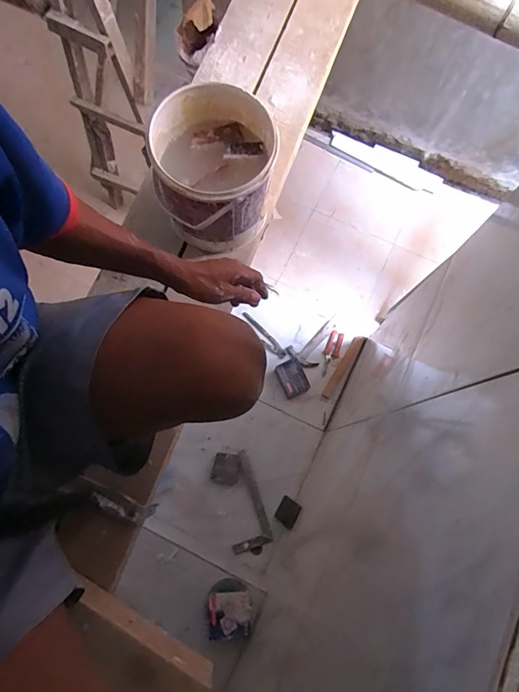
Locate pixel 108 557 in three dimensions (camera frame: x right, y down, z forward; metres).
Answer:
(-0.236, 0.331, 0.654)

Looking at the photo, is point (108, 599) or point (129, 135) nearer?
point (108, 599)

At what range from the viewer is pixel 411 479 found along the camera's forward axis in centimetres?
136.3

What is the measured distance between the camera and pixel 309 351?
1.521 meters

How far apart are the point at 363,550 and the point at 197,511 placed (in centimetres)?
55.3

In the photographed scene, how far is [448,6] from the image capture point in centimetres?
103.4

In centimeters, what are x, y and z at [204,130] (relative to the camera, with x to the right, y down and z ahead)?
(-8.9, -34.6, 66.9)

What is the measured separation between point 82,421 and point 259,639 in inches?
36.74

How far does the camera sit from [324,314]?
2362 mm

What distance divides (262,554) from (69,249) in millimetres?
1199

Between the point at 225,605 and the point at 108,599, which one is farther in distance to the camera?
the point at 225,605

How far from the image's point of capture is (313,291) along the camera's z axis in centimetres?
241.3

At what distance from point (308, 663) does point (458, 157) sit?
2592 mm

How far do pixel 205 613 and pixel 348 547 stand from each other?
48.6 centimetres

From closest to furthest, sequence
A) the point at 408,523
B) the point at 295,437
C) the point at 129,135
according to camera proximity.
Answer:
the point at 408,523 < the point at 295,437 < the point at 129,135

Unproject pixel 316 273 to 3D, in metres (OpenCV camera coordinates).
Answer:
(0.333, -0.427, 2.445)

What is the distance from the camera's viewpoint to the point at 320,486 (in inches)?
55.92

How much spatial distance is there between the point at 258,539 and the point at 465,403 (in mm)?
806

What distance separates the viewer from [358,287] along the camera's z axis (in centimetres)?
239.8

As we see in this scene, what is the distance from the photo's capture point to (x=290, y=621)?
3.568 ft

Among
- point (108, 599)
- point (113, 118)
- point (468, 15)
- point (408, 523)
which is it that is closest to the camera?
point (108, 599)

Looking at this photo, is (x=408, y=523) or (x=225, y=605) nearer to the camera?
(x=225, y=605)

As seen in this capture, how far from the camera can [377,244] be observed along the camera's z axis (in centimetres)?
249.5
